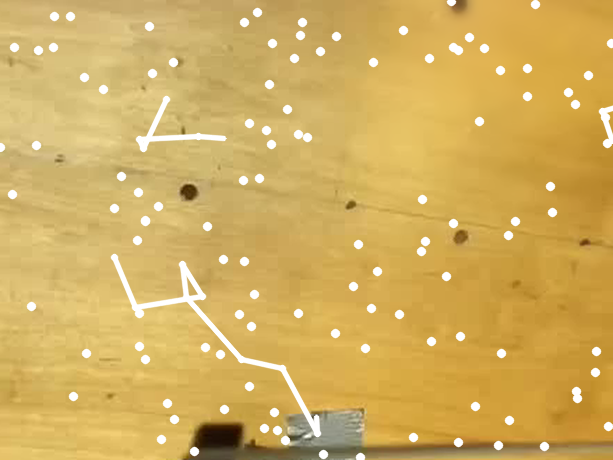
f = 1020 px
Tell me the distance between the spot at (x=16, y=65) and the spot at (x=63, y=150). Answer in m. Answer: 0.048 m
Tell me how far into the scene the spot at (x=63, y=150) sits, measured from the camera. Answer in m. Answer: 0.540 m
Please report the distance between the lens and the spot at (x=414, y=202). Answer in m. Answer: 0.581 m
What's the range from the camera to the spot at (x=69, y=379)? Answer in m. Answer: 0.594 m
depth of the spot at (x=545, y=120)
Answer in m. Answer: 0.574 m
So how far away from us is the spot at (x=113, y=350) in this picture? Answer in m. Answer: 0.590 m
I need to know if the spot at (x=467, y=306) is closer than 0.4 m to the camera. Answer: no
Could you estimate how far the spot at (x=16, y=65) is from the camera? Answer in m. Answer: 0.521 m
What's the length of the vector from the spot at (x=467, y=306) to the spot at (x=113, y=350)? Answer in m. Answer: 0.211 m
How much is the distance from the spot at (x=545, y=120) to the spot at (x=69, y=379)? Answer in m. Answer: 0.309 m
